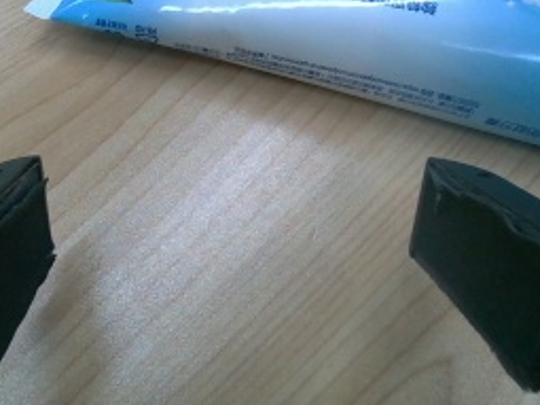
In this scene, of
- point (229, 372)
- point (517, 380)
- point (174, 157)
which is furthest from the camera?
point (174, 157)

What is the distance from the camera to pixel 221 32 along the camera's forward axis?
125 millimetres

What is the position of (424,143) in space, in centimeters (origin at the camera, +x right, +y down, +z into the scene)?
(4.5, -1.7, 14.2)

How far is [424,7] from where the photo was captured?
119mm

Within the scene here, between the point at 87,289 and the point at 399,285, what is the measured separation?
0.256 ft

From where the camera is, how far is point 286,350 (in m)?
0.111

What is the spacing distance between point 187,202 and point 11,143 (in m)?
0.053

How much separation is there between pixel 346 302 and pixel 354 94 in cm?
6.0

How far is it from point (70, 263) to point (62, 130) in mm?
40

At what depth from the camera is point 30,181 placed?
8.2 cm

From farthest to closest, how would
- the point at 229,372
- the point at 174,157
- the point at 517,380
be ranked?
the point at 174,157, the point at 229,372, the point at 517,380

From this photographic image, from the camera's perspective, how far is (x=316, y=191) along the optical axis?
0.426ft

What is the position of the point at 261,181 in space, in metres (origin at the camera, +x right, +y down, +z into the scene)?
(-0.003, -0.006, 0.128)

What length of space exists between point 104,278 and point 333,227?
6.1 cm

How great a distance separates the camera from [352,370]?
4.40 inches

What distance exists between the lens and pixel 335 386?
4.31 inches

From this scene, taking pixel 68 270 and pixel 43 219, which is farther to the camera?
pixel 68 270

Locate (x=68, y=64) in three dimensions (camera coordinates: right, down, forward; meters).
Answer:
(-0.062, -0.043, 0.134)

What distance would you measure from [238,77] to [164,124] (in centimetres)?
2.8

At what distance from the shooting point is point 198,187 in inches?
4.90

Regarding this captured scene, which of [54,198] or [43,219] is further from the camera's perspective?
[54,198]

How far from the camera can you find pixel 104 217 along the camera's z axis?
0.117 m

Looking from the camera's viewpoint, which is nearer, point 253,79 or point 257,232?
point 257,232
